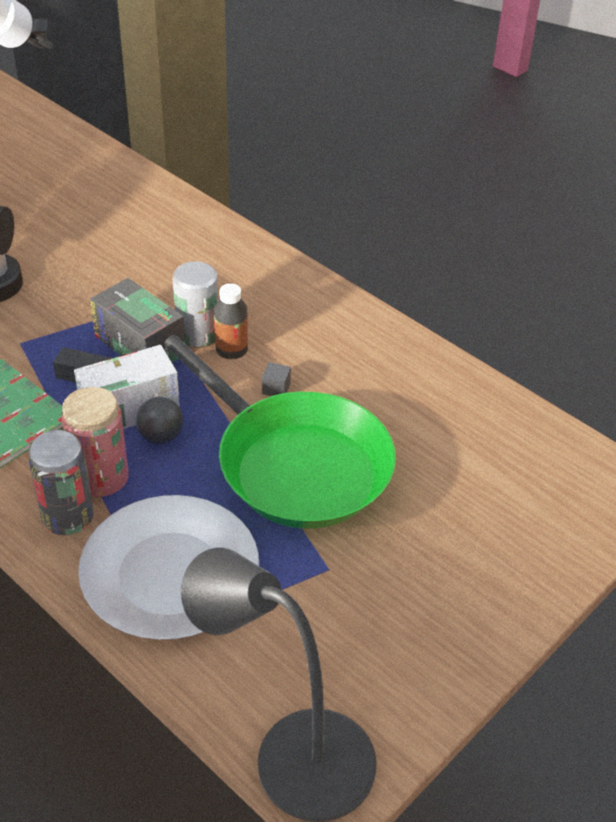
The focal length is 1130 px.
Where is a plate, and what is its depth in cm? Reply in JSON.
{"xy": [155, 561], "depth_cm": 145.1}
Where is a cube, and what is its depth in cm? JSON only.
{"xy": [276, 379], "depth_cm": 165.6}
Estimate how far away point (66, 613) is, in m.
1.40
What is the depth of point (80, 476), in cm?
142.3
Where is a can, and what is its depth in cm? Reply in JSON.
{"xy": [196, 301], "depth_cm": 168.3}
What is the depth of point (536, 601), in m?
1.43
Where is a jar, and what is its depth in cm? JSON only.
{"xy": [98, 437], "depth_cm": 144.6}
